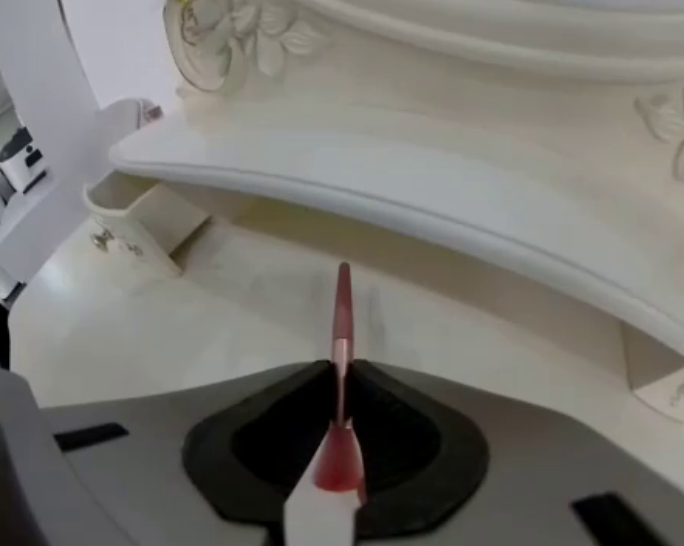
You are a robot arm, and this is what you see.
**Question:** Which of the spot at column 235, row 201 and the spot at column 152, row 163 is at the greater distance from the camera?
**Answer:** the spot at column 235, row 201

**Question:** Not the pixel distance, the real one: how far is the spot at column 152, row 163 from the spot at column 235, row 201, in cm?
**Answer:** about 9.7cm

**Question:** i need the depth for the spot at column 164, row 183
Give it in cm.
**Answer:** about 15.7cm

**Question:** How far from the spot at column 531, row 186 is the spot at column 429, row 122, in cm?
**Answer:** about 8.8cm

